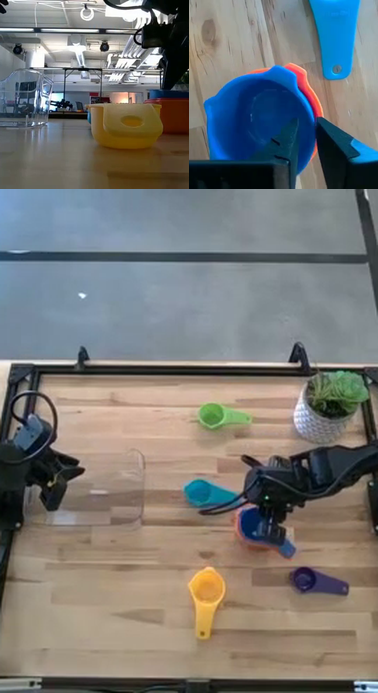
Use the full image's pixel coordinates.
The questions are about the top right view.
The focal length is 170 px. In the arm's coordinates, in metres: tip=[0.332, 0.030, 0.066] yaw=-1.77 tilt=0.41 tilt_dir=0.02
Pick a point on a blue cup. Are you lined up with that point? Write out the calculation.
Blue cup: at (257, 120)
Spot straight below the gripper: (309, 120)
Offset right in the picture: about -0.048 m
Offset up in the picture: about -0.004 m
Picture right, in the arm's axes = (cos(yaw), sin(yaw)) = (cos(-1.77), sin(-1.77)) = (-0.198, -0.980)
Picture up, in the arm's axes = (-sin(yaw), cos(yaw)) = (0.980, -0.198)
Move = offset right * picture right + offset up * picture up = -0.048 * (-0.198, -0.980) + (-0.004) * (0.980, -0.198) = (0.006, 0.048) m
Target = tip + move = (0.332, 0.030) + (0.006, 0.048) = (0.338, 0.078) m
Length of the move = sqrt(0.006^2 + 0.048^2) = 0.048 m
Lined up (within 0.02 m)? 0.048 >= 0.02, so no
